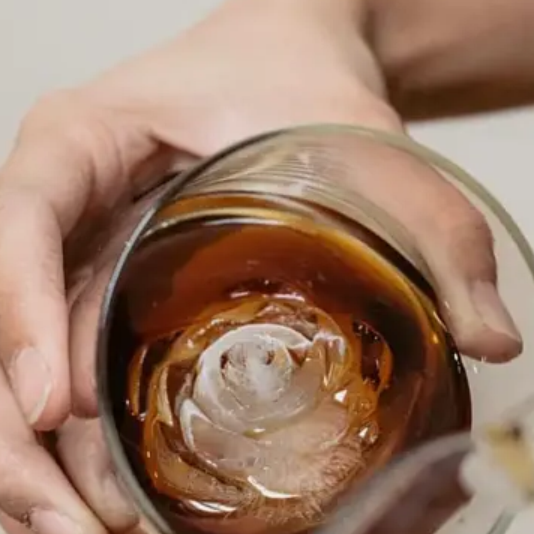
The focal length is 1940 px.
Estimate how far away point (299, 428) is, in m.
0.354
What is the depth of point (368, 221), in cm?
35.1
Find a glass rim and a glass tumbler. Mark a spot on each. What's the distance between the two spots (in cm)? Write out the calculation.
Glass rim: at (227, 155), depth: about 33.4 cm
Glass tumbler: at (287, 332), depth: about 36.3 cm
Gap in the image plane: about 3.4 cm
Depth gap = 36.3 - 33.4 = 2.9 cm
Total distance = sqrt(gap in the image plane^2 + depth gap^2) = sqrt(3.4^2 + 2.9^2) = 4.5 cm
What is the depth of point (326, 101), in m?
0.398
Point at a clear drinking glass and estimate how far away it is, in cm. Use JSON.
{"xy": [360, 219], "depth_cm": 35.2}
